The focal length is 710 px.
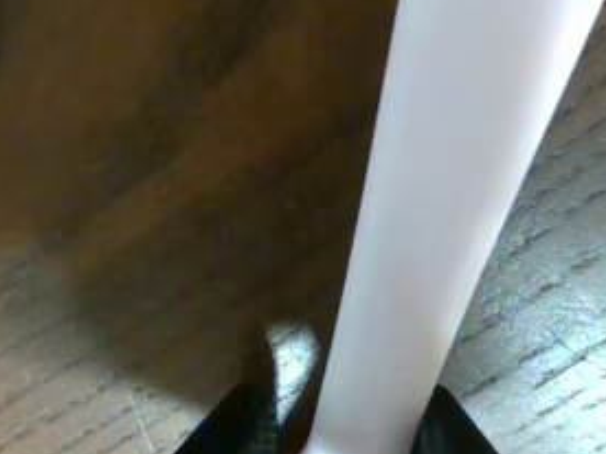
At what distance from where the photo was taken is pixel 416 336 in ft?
0.290

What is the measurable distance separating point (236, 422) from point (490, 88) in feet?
0.157

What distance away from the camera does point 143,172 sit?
0.087 meters

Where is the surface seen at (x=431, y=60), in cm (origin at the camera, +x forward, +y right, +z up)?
(7.5, 1.4, 1.8)

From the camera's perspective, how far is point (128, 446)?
0.105 meters

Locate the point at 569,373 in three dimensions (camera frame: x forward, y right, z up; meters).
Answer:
(0.096, 0.036, -0.020)

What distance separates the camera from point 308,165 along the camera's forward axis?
0.279 ft

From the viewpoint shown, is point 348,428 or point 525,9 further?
point 348,428

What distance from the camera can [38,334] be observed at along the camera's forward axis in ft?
0.321

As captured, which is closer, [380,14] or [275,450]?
[380,14]

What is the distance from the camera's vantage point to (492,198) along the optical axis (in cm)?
8.1

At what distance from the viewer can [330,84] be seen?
8.1 centimetres

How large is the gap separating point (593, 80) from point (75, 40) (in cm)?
5.9

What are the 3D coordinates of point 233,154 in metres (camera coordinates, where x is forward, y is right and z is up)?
(0.085, -0.008, 0.009)

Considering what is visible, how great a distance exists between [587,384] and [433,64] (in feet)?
0.166

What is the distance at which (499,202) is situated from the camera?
0.267 feet

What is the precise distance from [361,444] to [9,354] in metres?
0.049

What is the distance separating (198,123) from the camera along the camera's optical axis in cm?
8.4

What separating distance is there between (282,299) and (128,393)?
1.05 inches
